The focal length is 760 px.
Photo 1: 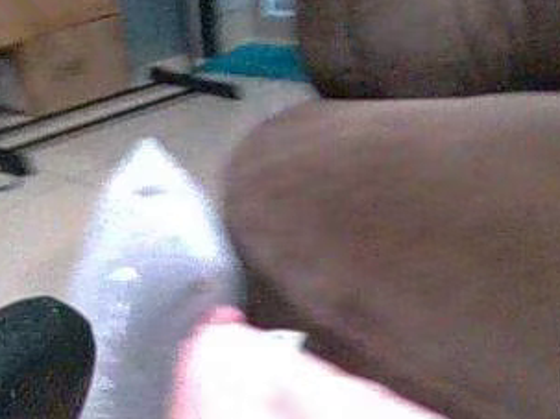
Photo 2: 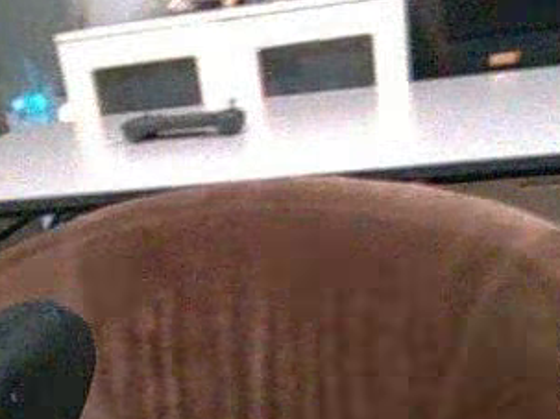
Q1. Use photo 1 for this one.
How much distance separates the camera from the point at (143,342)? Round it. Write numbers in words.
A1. Fifty-six centimetres

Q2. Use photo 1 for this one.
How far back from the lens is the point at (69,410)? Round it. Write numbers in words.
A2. Nine centimetres

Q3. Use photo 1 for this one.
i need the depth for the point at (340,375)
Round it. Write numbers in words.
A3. Forty-nine centimetres

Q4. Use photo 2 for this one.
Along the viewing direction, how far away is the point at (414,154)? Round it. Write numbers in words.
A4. Ninety-three centimetres

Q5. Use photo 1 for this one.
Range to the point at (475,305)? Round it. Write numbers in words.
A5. Forty-six centimetres

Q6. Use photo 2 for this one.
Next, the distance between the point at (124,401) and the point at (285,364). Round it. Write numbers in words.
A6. Eighteen centimetres

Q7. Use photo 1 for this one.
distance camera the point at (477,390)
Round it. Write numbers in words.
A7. Forty-three centimetres

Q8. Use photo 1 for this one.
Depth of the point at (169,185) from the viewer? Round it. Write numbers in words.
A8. Sixty-seven centimetres

